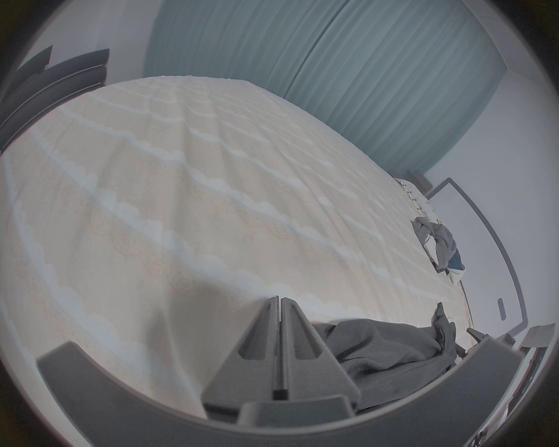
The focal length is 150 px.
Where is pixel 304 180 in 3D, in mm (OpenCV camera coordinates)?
(41, -69, 233)

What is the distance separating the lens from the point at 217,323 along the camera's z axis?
0.270ft

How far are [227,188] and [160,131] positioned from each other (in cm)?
13.7

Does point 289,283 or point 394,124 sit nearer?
point 289,283

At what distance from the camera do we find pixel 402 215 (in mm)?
482

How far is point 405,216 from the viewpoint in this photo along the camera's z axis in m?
0.514

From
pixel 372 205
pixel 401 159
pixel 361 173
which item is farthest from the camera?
pixel 401 159

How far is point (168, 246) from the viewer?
92 millimetres

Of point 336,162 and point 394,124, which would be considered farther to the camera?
point 394,124

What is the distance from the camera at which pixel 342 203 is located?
251mm

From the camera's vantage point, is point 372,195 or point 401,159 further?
point 401,159

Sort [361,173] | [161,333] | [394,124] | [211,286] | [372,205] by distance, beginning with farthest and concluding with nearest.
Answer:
[394,124]
[361,173]
[372,205]
[211,286]
[161,333]

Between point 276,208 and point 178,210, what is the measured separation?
0.320ft

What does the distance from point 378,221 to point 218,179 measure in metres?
0.325

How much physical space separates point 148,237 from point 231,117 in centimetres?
28.8

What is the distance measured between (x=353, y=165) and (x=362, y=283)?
1.514 feet

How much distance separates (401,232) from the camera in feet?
1.165

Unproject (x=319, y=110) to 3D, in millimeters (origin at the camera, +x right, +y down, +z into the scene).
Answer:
(357, -1008, 1114)

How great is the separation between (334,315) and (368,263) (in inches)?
4.22

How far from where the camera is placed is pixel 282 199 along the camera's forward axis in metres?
0.180

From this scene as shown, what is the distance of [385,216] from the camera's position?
348mm

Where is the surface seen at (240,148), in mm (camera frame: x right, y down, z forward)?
(-57, -110, 204)

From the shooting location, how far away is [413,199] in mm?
940
